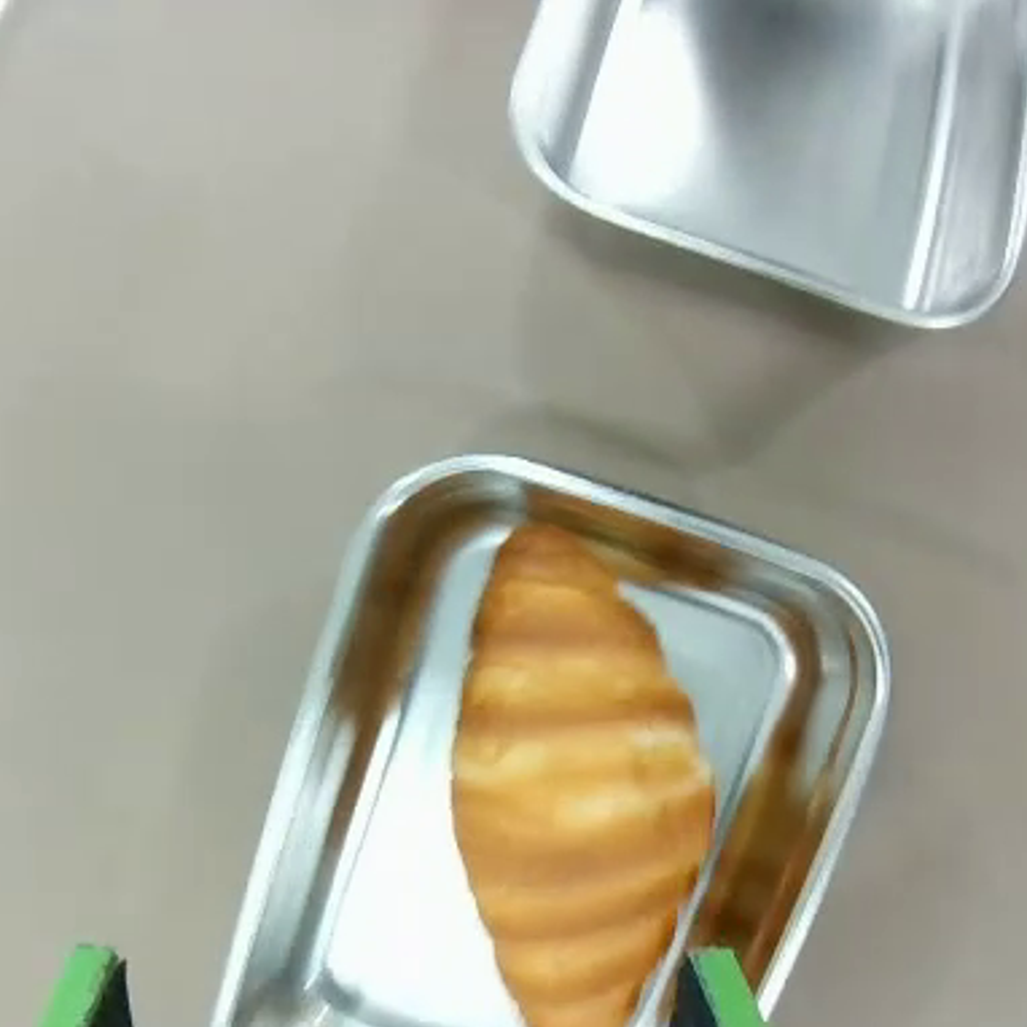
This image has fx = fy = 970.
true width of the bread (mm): 63
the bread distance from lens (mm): 227
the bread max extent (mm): 126
